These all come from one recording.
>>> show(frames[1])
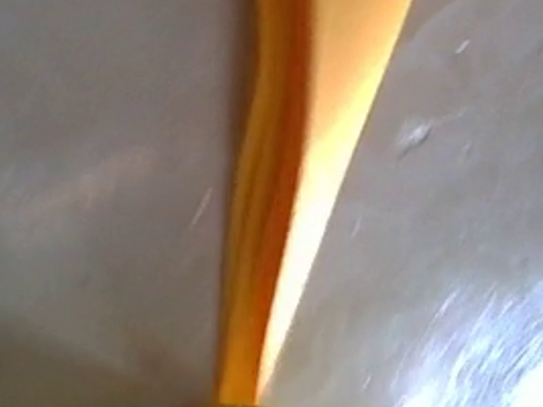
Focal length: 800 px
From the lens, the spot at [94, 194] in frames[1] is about 7.6 centimetres away.
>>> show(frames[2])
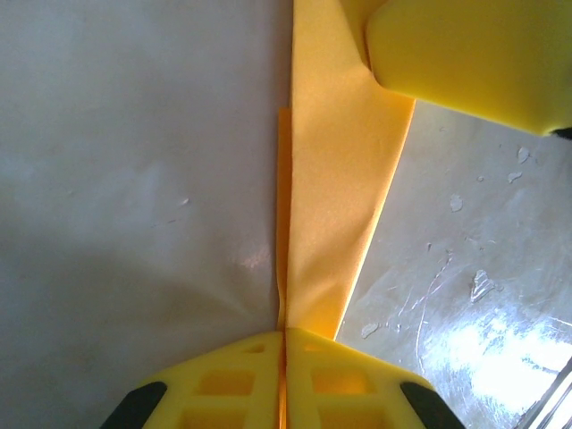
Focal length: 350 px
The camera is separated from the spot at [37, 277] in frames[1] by 7.4 centimetres.
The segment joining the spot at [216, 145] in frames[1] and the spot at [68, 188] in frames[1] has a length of 1.8 centimetres.
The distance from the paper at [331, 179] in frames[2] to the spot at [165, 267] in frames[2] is 4.4 centimetres.
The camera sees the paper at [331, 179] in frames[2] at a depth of 8.7 centimetres.
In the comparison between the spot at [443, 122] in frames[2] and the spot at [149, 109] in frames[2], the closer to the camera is the spot at [149, 109] in frames[2].
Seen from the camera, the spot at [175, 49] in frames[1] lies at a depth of 7.9 centimetres.
